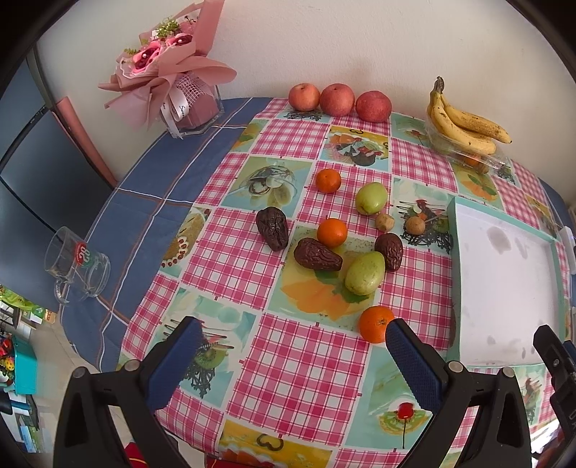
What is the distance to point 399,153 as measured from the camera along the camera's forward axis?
0.331m

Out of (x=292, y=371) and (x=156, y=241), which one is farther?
(x=156, y=241)

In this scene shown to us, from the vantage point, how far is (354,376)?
197 mm

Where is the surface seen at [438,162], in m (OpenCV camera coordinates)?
(0.271, -0.167, 0.317)

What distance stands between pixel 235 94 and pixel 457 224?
2.019 ft

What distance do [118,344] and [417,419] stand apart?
1.293 ft

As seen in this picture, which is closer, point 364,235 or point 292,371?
point 292,371

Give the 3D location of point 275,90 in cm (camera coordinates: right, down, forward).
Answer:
(-4.2, -42.3, 46.0)

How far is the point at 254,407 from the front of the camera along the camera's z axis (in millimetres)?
187

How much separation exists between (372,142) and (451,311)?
1.012 ft

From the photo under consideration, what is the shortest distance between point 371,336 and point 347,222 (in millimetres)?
149

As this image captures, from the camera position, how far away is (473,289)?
0.707 ft

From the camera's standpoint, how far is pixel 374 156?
33.0 centimetres

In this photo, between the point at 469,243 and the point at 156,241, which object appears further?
the point at 156,241

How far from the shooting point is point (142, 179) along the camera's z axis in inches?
15.11

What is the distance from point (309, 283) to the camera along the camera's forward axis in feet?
0.820

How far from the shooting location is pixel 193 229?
30.2 centimetres
